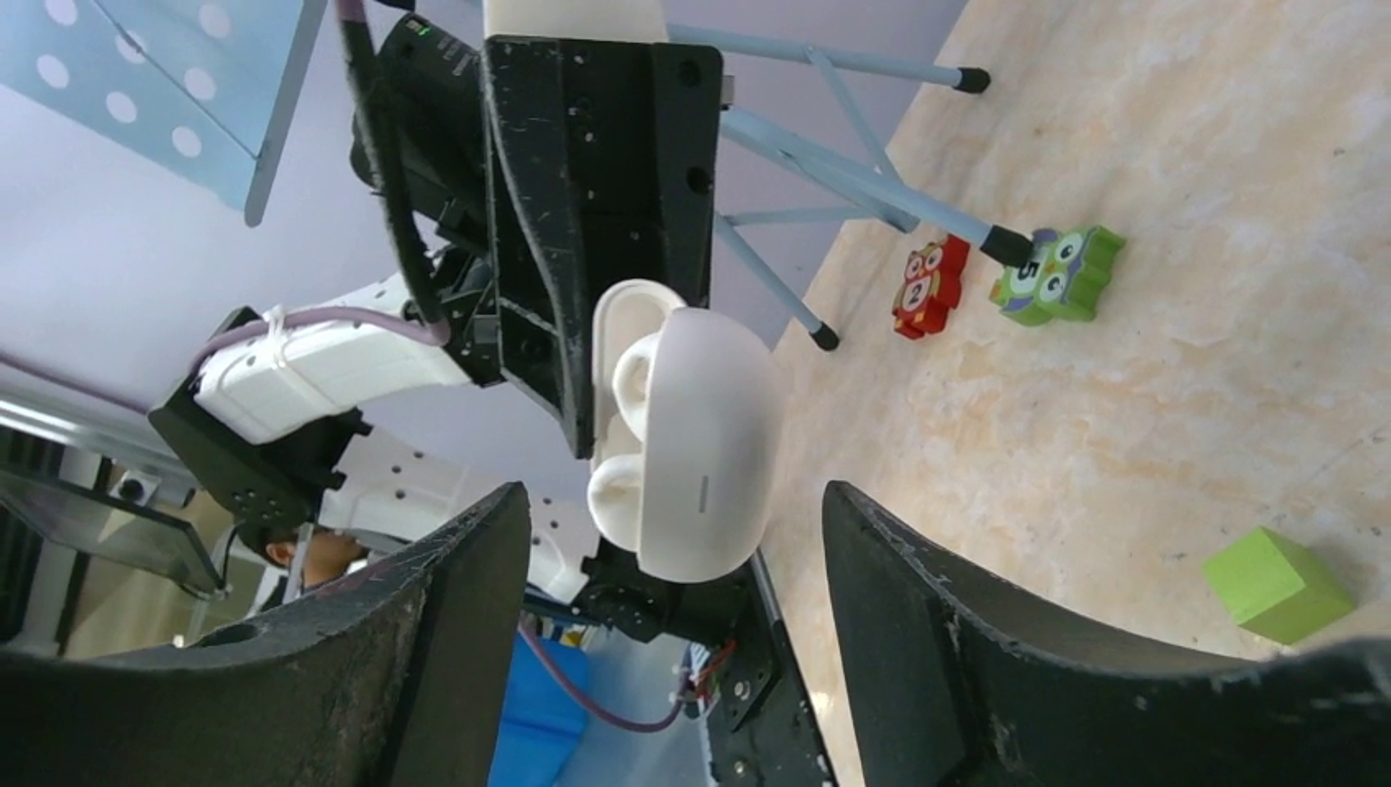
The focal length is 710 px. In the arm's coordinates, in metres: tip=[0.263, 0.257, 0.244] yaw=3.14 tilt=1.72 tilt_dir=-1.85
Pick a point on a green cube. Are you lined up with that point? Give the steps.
Green cube: pixel (1276, 589)
Going straight down, the gripper lands at: (676, 496)
Offset right in the picture ≈ 0.030 m
Offset up in the picture ≈ 0.041 m (measured parallel to the ground, though from here the point appears below the landing spot)
Picture right, in the arm's axes = (cos(yaw), sin(yaw)) = (cos(3.14), sin(3.14)) = (-1.000, 0.002)
Picture up, in the arm's axes = (-sin(yaw), cos(yaw)) = (-0.002, -1.000)
Move = offset right × picture right + offset up × picture up = 0.030 × (-1.000, 0.002) + 0.041 × (-0.002, -1.000) = (-0.030, -0.041) m
New position = tip + move = (0.263, 0.257) + (-0.030, -0.041) = (0.233, 0.216) m
Length of the move = √((-0.030)² + (-0.041)²) = 0.051 m
Lined up (within 0.02 m)? 0.051 ≥ 0.02, so no
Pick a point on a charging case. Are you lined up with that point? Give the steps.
Charging case: pixel (683, 515)
Going straight down, the gripper lands at: (676, 496)
Offset right in the picture ≈ -0.003 m
Offset up in the picture ≈ -0.001 m
Picture right, in the arm's axes = (cos(yaw), sin(yaw)) = (cos(3.14), sin(3.14)) = (-1.000, 0.002)
Picture up, in the arm's axes = (-sin(yaw), cos(yaw)) = (-0.002, -1.000)
Move = offset right × picture right + offset up × picture up = -0.003 × (-1.000, 0.002) + (-0.001) × (-0.002, -1.000) = (0.003, 0.001) m
New position = tip + move = (0.263, 0.257) + (0.003, 0.001) = (0.266, 0.258) m
Length of the move = √(0.003² + 0.001²) = 0.003 m
Lined up (within 0.02 m)? 0.003 < 0.02, so yes
